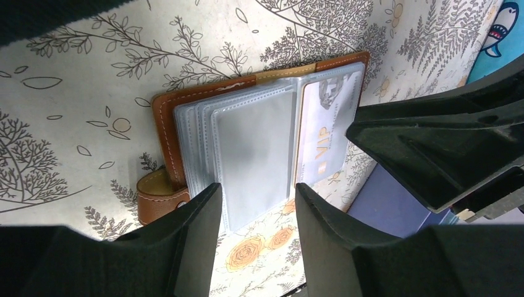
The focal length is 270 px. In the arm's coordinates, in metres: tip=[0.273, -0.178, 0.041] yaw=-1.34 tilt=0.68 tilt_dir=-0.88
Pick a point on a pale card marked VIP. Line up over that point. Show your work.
Pale card marked VIP: at (327, 132)
Spot straight below the gripper: (246, 172)
Gap right in the picture ~ 0.075 m
Gap up in the picture ~ 0.001 m
Picture right, in the arm's axes = (cos(yaw), sin(yaw)) = (cos(-1.34), sin(-1.34)) = (0.229, -0.973)
Picture up, in the arm's axes = (-sin(yaw), cos(yaw)) = (0.973, 0.229)
Move = gap right * picture right + gap up * picture up = 0.075 * (0.229, -0.973) + 0.001 * (0.973, 0.229) = (0.018, -0.073) m
Goal = tip + move = (0.273, -0.178) + (0.018, -0.073) = (0.291, -0.251) m
Distance to move = sqrt(0.018**2 + (-0.073)**2) = 0.075 m
Lined up before the move (within 0.02 m)? 0.075 >= 0.02, so no
